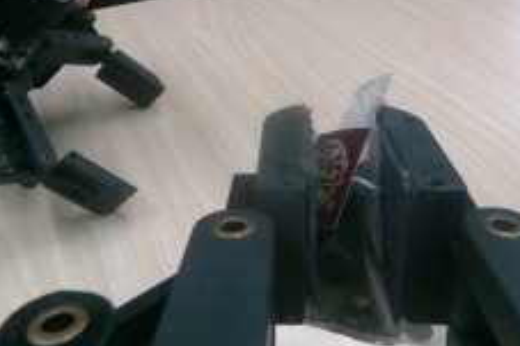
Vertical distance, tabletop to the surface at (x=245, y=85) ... 0 centimeters
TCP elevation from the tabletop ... 13 centimeters
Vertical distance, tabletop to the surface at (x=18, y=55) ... 7 centimeters
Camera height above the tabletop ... 21 centimeters
